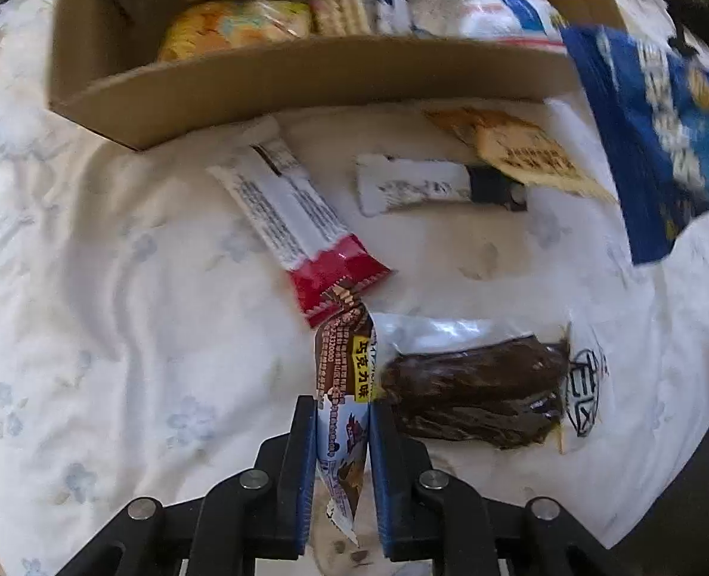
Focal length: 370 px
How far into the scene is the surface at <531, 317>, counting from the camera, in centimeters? 16.8
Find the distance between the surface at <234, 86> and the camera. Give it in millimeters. 135
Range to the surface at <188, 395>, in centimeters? 14.1
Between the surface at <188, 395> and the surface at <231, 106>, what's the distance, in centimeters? 13.7
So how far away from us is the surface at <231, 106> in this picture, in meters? 0.158
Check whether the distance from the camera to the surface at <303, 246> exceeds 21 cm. No.
